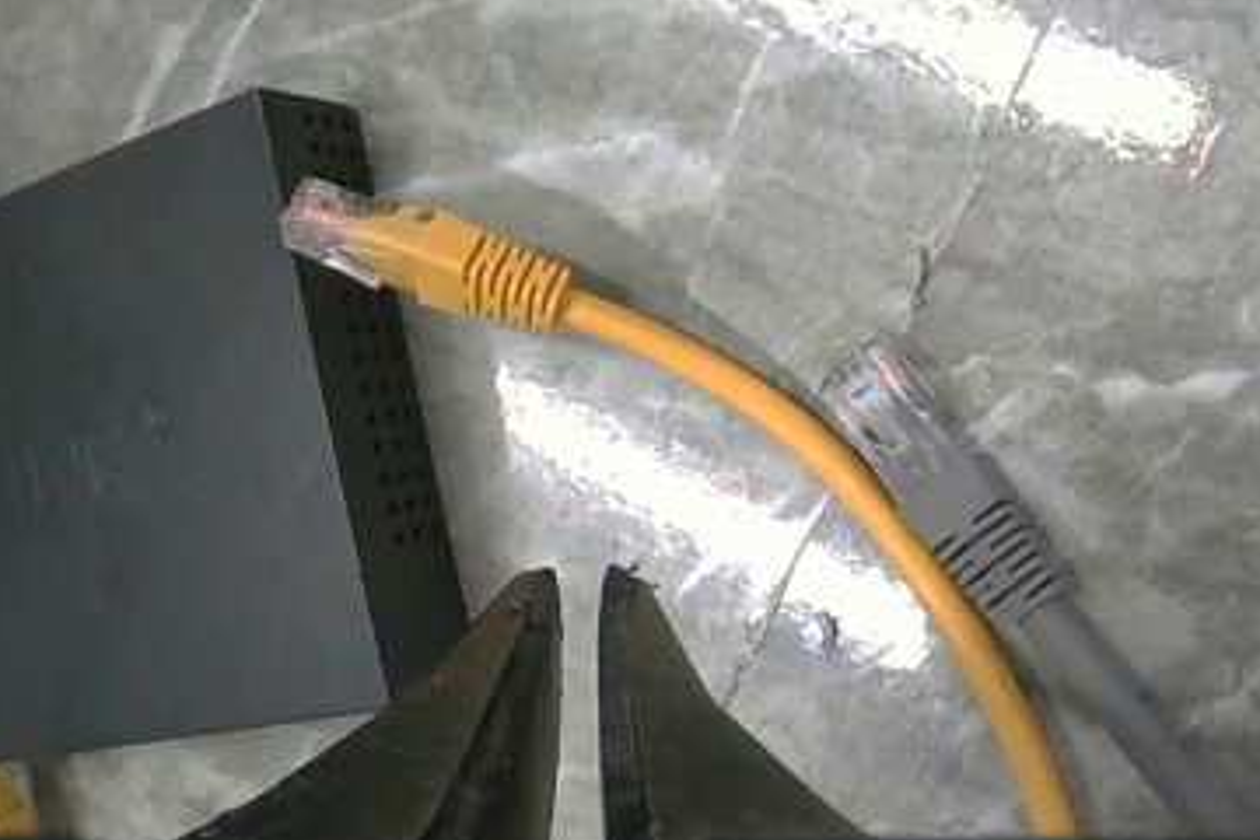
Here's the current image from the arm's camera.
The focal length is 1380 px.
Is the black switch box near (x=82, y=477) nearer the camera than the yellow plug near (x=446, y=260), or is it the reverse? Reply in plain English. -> Should be the yellow plug.
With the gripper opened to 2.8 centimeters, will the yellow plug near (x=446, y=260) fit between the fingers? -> yes
